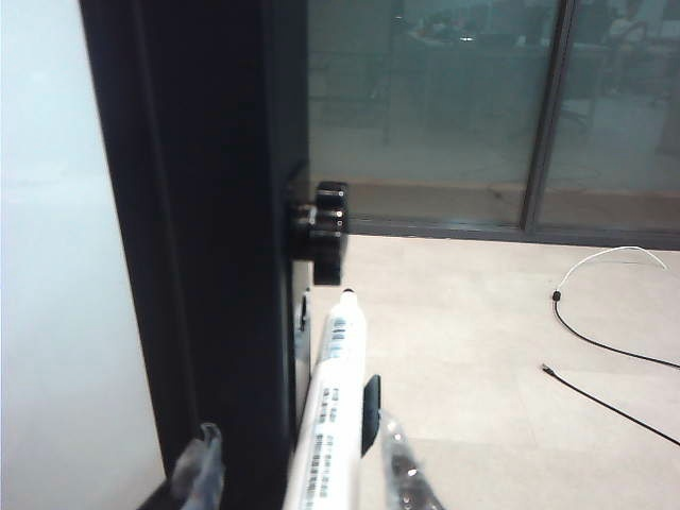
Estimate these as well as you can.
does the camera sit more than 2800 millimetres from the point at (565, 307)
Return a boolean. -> False
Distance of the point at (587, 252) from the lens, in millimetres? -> About 2131 millimetres.
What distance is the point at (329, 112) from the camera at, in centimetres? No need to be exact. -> About 196 centimetres.
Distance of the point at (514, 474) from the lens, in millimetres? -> About 1074 millimetres.
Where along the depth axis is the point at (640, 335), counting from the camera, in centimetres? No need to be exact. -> About 157 centimetres.
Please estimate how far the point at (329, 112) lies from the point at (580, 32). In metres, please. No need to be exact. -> About 0.98 metres.
